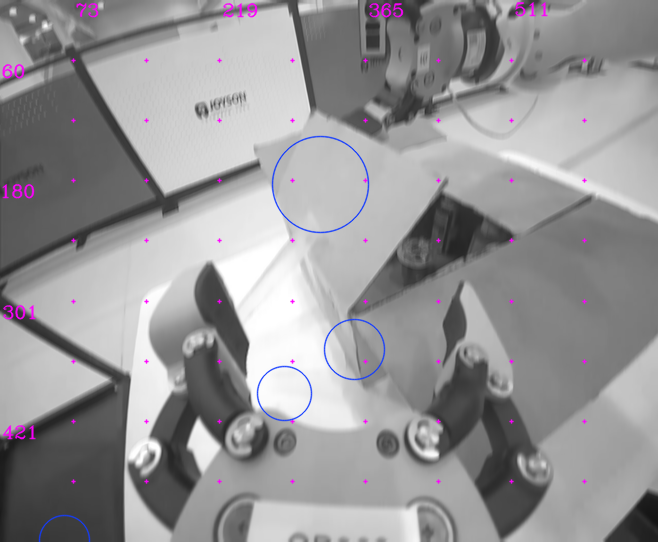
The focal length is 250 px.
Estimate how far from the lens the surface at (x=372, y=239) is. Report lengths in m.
0.19
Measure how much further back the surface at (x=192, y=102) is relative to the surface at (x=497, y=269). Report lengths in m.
1.59
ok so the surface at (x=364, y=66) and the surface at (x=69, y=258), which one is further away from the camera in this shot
surface at (x=364, y=66)
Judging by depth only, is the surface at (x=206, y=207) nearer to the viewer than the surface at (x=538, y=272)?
no
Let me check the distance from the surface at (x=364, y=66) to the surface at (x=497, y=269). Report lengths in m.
2.74
